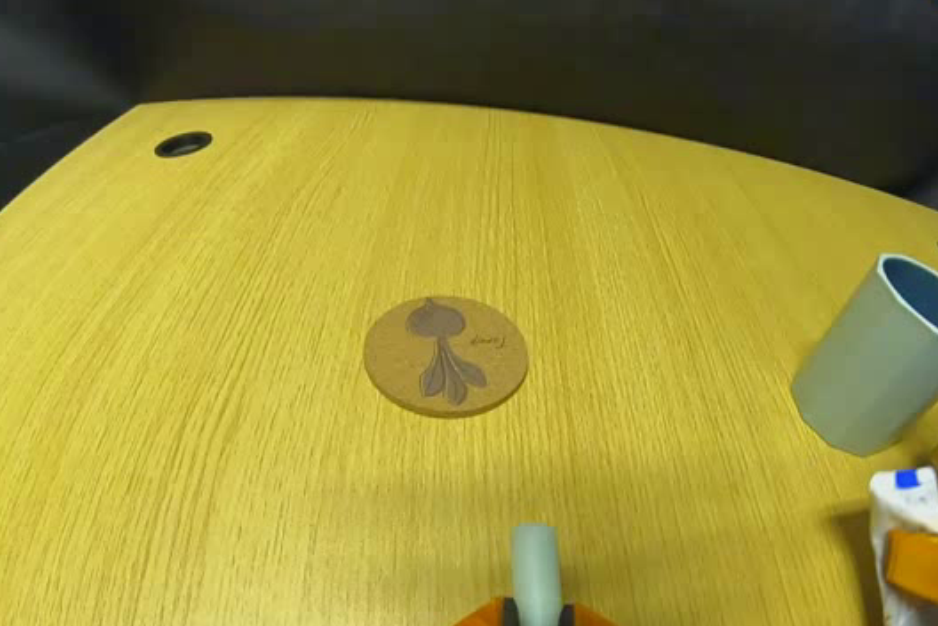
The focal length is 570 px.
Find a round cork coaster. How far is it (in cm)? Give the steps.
Pixel: (448, 358)
Edge pixels: (365, 355), (526, 355)
Apparent size = 526 - 365 = 161 px
Physical size: about 7.8 cm
Distance from the camera = focal length * physical size / apparent size = 570 * 7.8 / 161 = 27.6 cm
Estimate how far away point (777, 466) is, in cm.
26.1
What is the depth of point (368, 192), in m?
0.366
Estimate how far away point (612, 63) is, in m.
0.484
